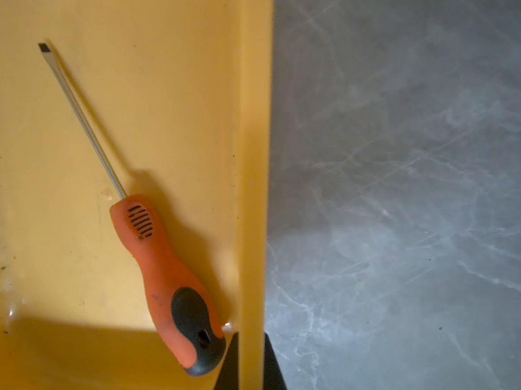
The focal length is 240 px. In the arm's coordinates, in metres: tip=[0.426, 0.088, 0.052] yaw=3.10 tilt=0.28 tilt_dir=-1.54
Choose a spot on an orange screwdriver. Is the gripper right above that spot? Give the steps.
Orange screwdriver: at (181, 307)
Spot straight below the gripper: (245, 287)
Gap right in the picture ≈ -0.031 m
Gap up in the picture ≈ 0.001 m
Picture right, in the arm's axes = (cos(yaw), sin(yaw)) = (cos(3.10), sin(3.10)) = (-0.999, 0.042)
Picture up, in the arm's axes = (-sin(yaw), cos(yaw)) = (-0.042, -0.999)
Move = gap right · picture right + gap up · picture up = -0.031 · (-0.999, 0.042) + 0.001 · (-0.042, -0.999) = (0.031, -0.002) m
Target = tip + move = (0.426, 0.088) + (0.031, -0.002) = (0.457, 0.086) m
Length of the move = √(0.031² + (-0.002)²) = 0.031 m
Lined up (within 0.02 m)? 0.031 ≥ 0.02, so no
